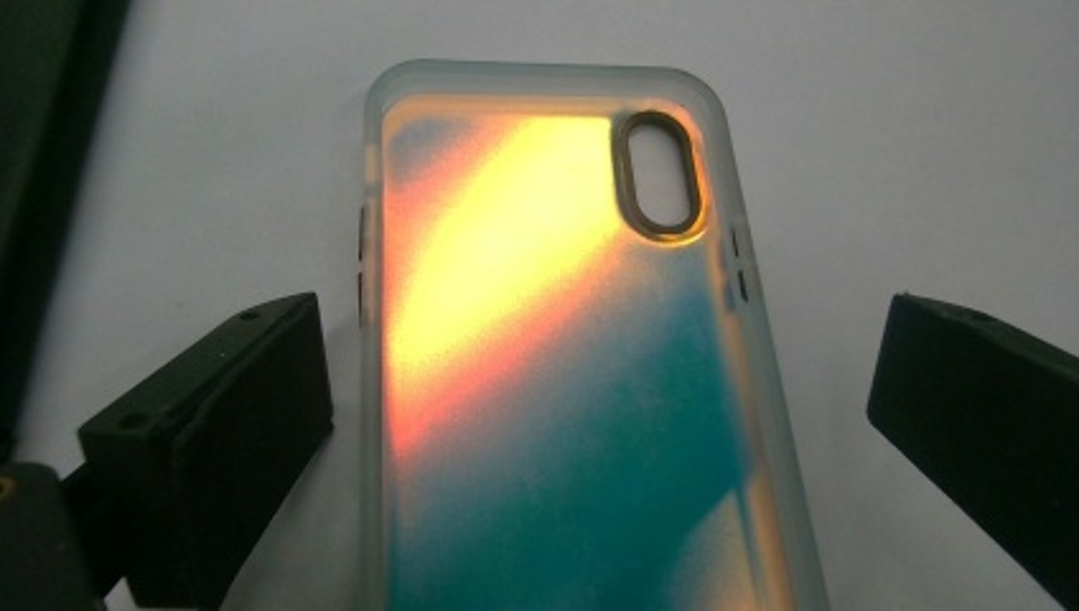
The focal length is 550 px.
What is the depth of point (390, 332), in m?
0.102
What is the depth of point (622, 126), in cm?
12.5
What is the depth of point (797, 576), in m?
0.101
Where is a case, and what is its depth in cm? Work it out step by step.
Position in the image: (561, 383)
Edges: (362, 334), (769, 334)
Span in the image = 769 − 362 = 407 px
Physical span ≈ 8.2 cm
Distance = focal length × physical span / span in the image = 550 × 8.2 / 407 = 11.1 cm
